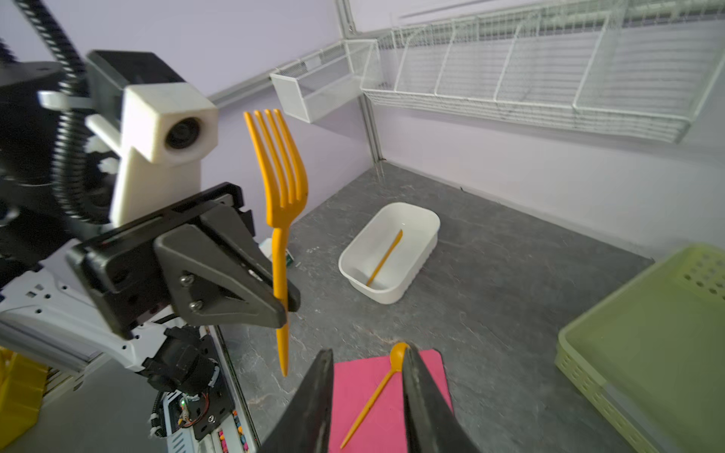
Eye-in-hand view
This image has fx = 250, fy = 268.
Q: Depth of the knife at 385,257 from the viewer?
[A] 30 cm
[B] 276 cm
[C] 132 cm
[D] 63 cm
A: [D] 63 cm
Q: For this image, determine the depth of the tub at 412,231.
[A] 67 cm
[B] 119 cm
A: [A] 67 cm
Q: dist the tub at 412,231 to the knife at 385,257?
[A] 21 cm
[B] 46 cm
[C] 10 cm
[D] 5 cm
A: [C] 10 cm
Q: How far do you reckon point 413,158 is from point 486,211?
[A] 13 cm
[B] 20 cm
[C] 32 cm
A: [C] 32 cm
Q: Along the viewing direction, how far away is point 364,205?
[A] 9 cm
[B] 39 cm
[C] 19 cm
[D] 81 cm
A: [D] 81 cm
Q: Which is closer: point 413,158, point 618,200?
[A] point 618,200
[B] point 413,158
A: [A] point 618,200
